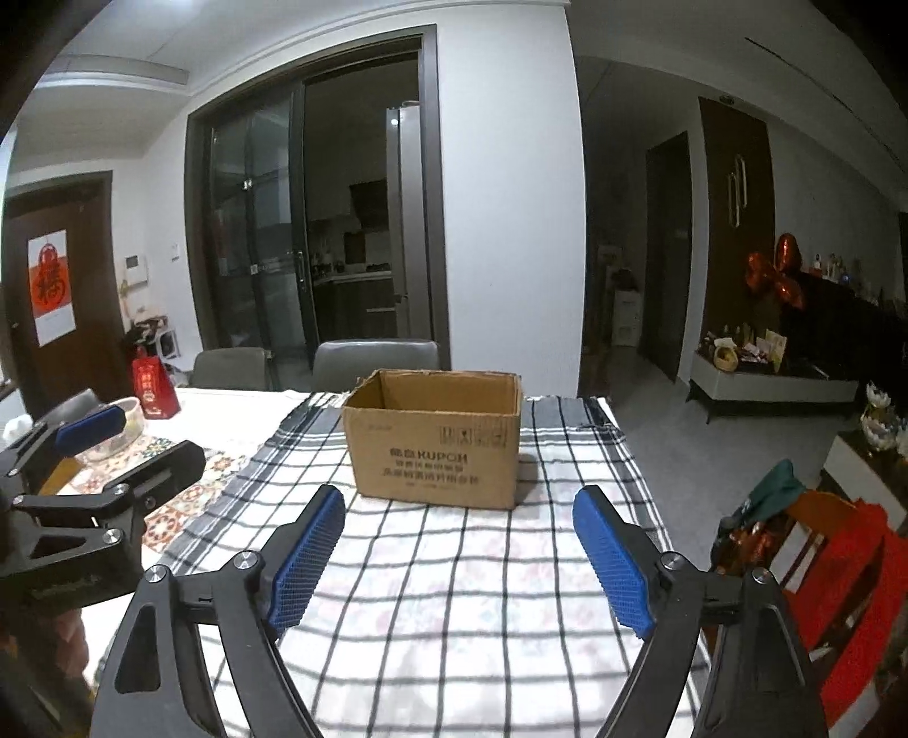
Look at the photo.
Is the 15 inches opening of the gripper too small for the brown cardboard box at <427, 436>? No
Down or up in the picture: which way must the brown cardboard box at <427, 436> go to end up at the black-and-white checked cloth at <446, 621>? down
